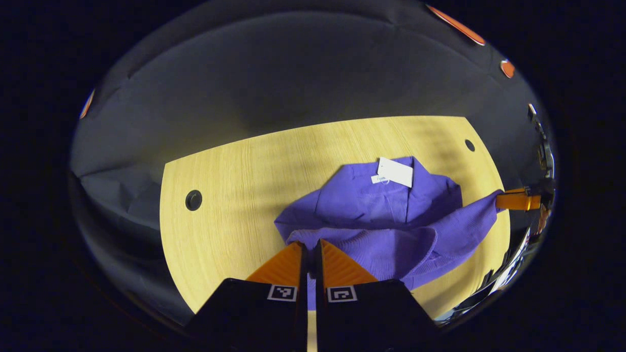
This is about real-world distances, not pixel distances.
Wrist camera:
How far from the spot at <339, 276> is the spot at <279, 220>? 24.0 centimetres
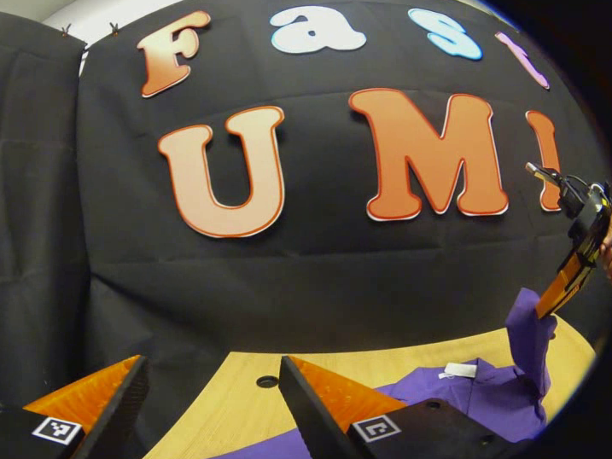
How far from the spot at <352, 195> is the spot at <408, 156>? 16.9 centimetres
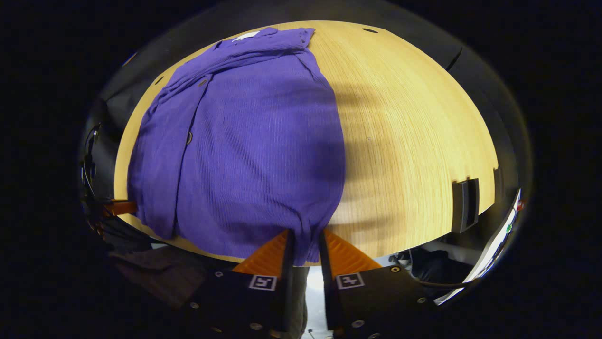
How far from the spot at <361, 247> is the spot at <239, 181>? 13.5 centimetres
